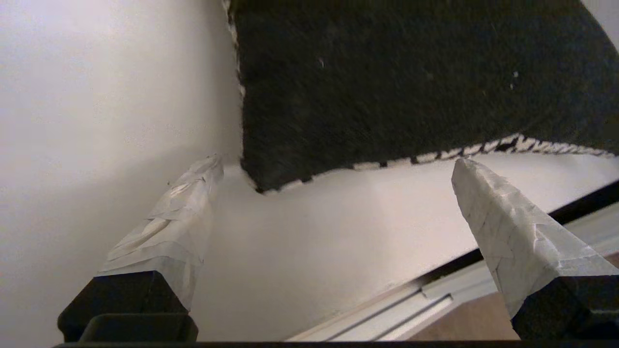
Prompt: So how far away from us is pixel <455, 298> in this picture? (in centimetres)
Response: Roughly 78.9 cm.

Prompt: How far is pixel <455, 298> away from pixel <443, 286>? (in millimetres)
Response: Roughly 105 mm.

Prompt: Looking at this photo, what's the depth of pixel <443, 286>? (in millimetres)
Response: Roughly 723 mm.

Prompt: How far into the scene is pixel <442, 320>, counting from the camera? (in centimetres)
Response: Roughly 84.4 cm.

